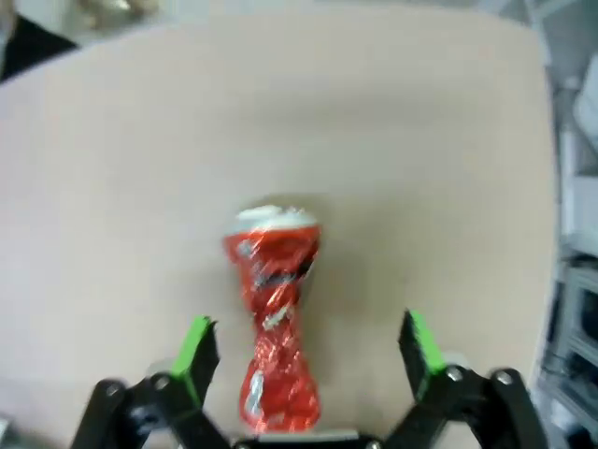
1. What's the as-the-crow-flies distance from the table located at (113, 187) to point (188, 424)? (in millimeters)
Somewhere around 172 millimeters.
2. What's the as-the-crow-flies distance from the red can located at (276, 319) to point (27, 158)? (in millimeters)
Somewhere around 220 millimeters.
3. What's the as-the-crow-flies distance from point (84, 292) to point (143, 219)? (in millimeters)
Somewhere around 75 millimeters.
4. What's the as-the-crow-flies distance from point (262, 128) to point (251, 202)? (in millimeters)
Somewhere around 45 millimeters.
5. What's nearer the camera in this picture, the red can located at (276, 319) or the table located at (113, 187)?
The red can, by the look of it.
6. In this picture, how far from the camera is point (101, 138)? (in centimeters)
About 19.4 centimeters.
